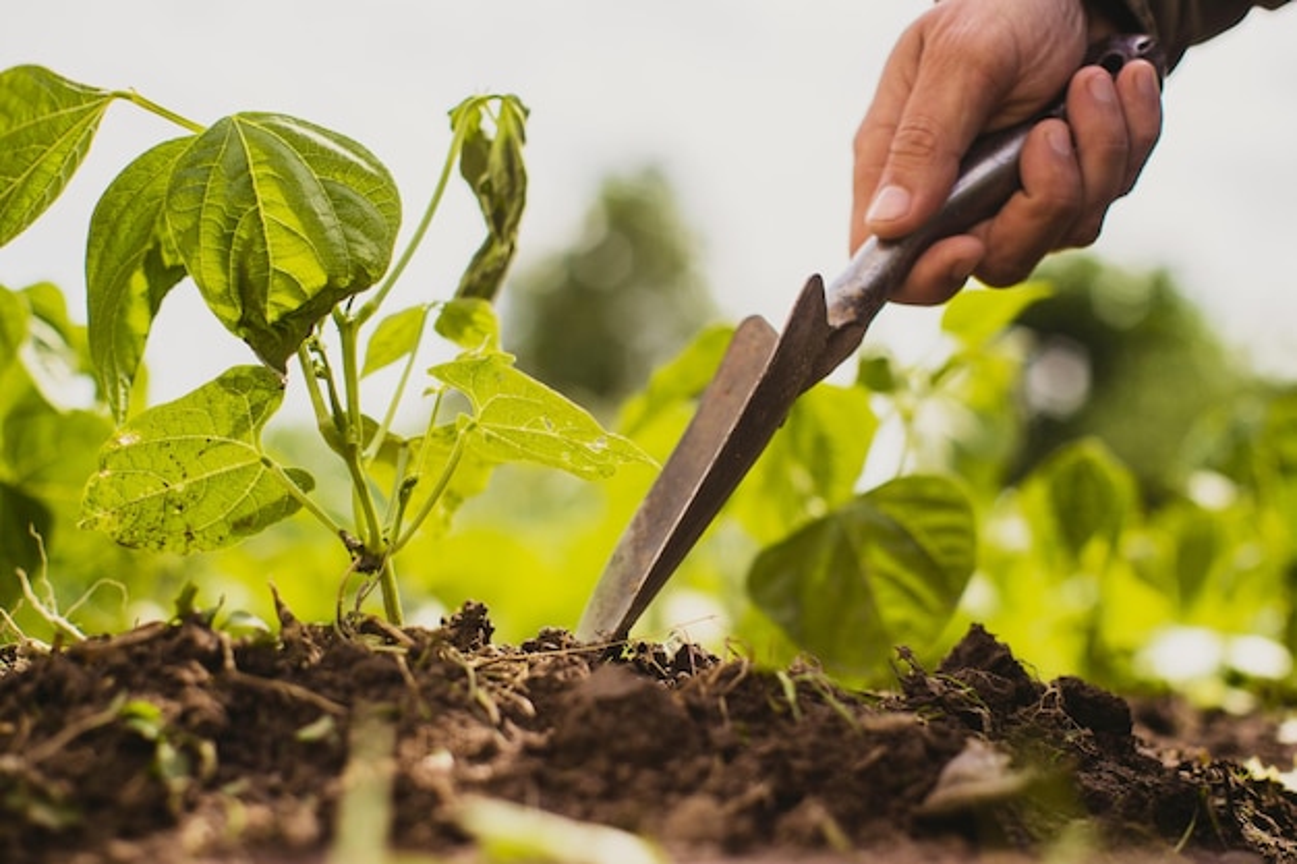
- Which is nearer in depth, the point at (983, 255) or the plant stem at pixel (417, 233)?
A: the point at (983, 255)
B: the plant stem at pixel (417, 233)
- B
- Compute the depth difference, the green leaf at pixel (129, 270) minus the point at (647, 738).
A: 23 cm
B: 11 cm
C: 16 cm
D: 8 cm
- B
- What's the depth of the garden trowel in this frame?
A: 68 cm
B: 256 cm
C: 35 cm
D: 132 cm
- A
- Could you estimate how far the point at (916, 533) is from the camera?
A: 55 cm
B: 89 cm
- B
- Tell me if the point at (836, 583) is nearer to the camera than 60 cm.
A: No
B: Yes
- A
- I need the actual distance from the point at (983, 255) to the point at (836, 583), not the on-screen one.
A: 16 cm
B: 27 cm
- A
